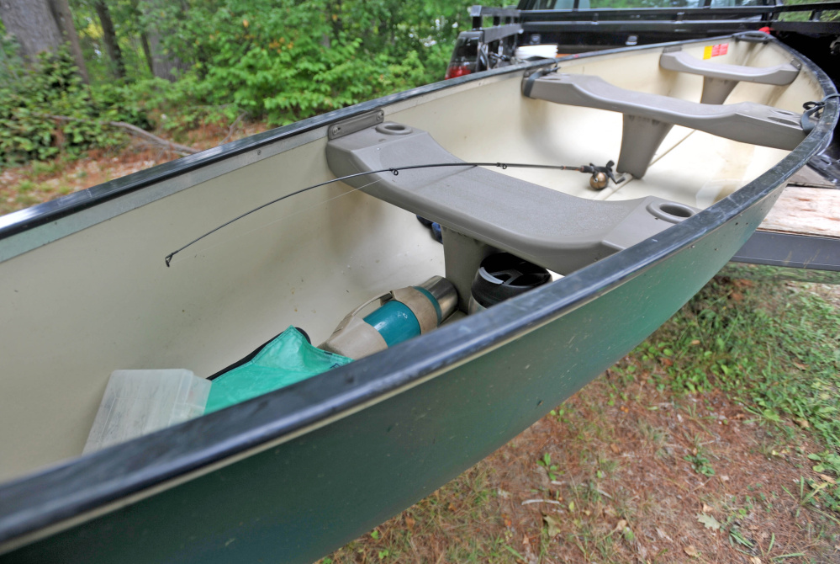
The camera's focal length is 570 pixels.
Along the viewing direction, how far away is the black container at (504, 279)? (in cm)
127.6cm
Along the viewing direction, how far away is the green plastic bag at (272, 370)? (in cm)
107.7cm
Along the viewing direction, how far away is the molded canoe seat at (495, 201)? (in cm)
119.9cm
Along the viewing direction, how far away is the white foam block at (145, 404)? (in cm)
99.9cm
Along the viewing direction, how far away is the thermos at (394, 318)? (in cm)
126.9cm
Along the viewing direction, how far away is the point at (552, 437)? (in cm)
138.9cm
